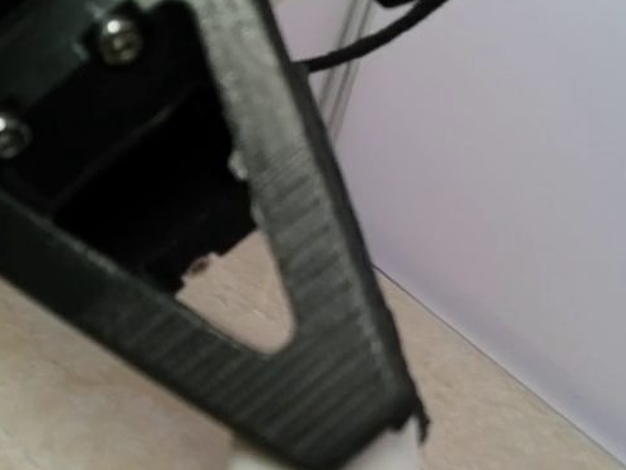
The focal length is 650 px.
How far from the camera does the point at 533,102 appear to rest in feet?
2.31

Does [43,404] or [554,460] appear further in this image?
[554,460]

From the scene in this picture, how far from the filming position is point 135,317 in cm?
7.8

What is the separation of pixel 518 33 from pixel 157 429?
57.4cm

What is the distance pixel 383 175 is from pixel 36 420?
585mm

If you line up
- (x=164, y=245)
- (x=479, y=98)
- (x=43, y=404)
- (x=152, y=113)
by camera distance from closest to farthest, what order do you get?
(x=152, y=113), (x=164, y=245), (x=43, y=404), (x=479, y=98)

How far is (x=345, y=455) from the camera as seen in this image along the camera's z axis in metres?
0.07

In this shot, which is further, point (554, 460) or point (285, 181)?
point (554, 460)

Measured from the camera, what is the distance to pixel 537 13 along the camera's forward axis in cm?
69.3

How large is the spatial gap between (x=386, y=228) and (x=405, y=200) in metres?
0.05

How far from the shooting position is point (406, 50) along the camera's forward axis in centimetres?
84.6

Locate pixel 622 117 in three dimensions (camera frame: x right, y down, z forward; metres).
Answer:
(0.318, -0.121, 0.624)

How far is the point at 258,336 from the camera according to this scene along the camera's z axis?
2.036 ft

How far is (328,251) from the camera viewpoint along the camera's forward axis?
3.01 inches

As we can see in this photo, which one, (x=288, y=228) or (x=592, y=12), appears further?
(x=592, y=12)

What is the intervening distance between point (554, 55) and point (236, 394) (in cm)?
70.1

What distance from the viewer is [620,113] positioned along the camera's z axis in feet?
2.06

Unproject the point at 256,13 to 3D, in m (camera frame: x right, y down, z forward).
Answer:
(-0.007, -0.029, 0.083)

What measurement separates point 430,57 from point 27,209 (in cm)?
79.1

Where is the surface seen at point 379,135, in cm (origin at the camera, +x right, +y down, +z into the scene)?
(9.2, -13.7, 89.2)

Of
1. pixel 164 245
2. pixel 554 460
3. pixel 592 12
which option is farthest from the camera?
pixel 592 12

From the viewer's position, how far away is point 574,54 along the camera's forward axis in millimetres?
662

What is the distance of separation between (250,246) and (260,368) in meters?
0.73
